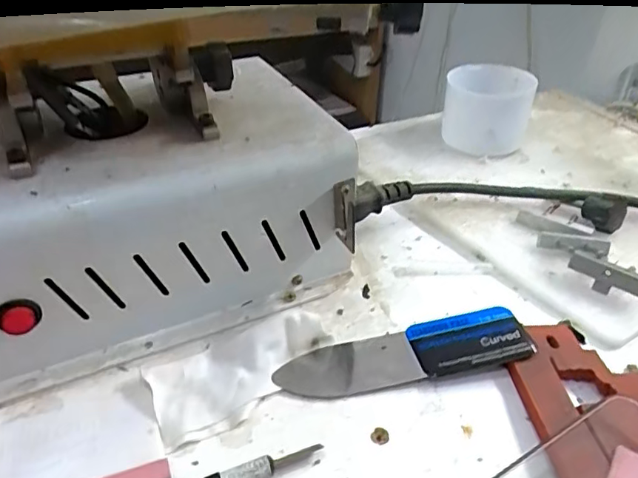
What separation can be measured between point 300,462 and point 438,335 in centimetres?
9.1

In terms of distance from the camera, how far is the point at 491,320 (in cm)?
26.7

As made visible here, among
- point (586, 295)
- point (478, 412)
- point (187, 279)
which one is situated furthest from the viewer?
point (586, 295)

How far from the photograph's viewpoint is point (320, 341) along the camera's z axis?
0.260 meters

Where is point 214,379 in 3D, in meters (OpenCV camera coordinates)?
(-0.048, 0.064, 0.247)

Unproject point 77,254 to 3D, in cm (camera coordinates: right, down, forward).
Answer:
(-10.0, 0.6, 22.5)

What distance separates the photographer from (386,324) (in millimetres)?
278

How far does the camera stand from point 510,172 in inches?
15.15

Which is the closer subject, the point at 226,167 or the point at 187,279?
the point at 226,167

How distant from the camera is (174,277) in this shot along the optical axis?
0.257 metres

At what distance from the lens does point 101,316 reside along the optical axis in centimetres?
25.0

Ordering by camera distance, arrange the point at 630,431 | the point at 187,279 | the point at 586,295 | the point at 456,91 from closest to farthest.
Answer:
the point at 630,431 → the point at 187,279 → the point at 586,295 → the point at 456,91

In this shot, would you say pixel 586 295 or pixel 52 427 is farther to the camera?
pixel 586 295

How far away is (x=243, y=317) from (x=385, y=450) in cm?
9.8

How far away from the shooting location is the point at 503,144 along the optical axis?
401 millimetres

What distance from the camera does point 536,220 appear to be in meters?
0.330

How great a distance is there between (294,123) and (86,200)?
0.110 m

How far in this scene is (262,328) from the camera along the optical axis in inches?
10.22

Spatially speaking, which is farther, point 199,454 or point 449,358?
point 449,358

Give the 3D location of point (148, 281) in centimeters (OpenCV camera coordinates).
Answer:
(-7.9, 2.0, 25.2)

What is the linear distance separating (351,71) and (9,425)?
3.334 feet

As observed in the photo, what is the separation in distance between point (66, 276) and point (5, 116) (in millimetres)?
75

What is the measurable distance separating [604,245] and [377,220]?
5.16 inches
